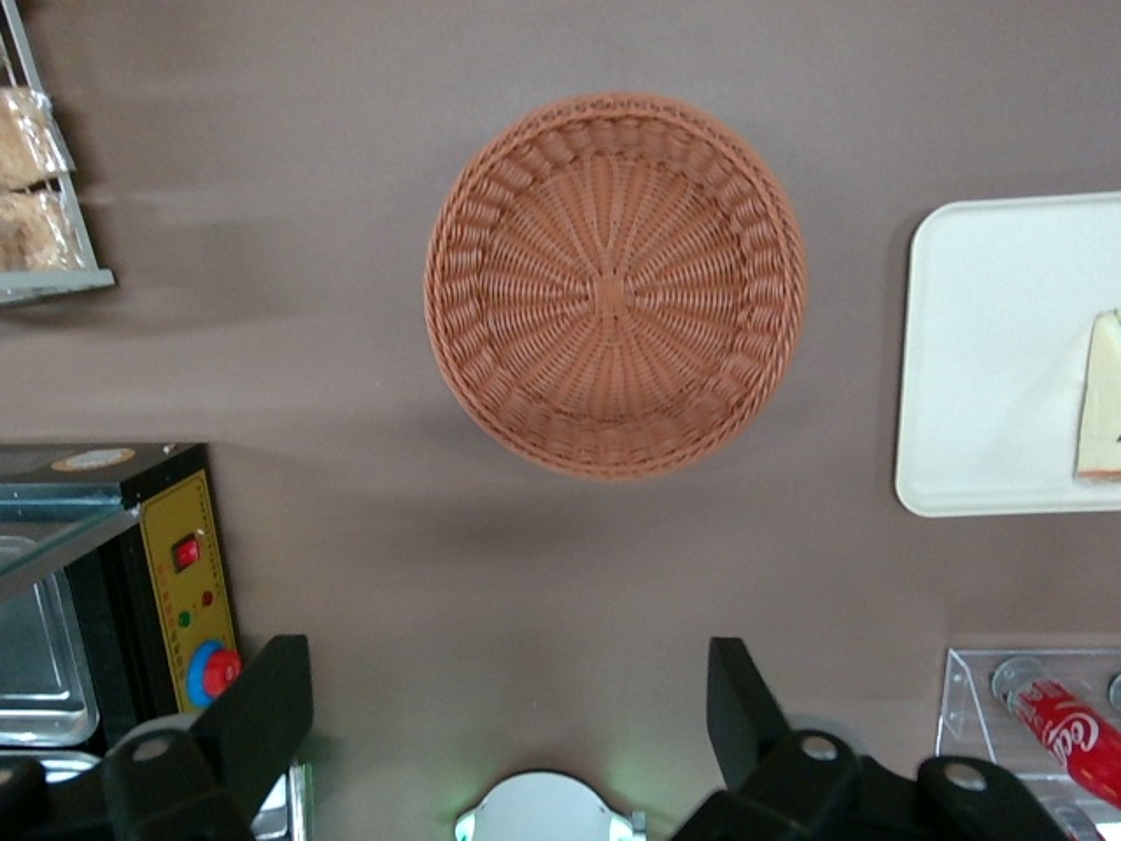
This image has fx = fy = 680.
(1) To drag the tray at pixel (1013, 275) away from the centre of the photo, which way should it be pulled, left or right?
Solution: right
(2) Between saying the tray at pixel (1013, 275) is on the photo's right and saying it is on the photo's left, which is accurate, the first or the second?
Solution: the first
